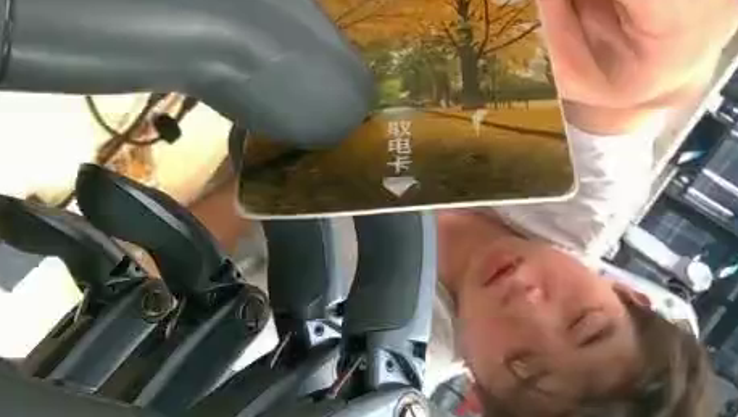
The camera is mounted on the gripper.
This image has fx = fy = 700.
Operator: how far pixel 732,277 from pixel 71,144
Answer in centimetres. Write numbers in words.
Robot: Five hundred sixty-one centimetres
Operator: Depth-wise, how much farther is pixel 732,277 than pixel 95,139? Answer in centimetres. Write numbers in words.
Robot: Four hundred seventy-one centimetres
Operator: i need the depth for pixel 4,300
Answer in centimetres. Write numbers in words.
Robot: Fifty-six centimetres
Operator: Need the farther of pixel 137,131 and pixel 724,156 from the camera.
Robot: Pixel 724,156
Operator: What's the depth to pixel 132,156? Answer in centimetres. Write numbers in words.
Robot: Fifty-nine centimetres
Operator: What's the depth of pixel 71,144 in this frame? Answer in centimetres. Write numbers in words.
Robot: Fifty-three centimetres
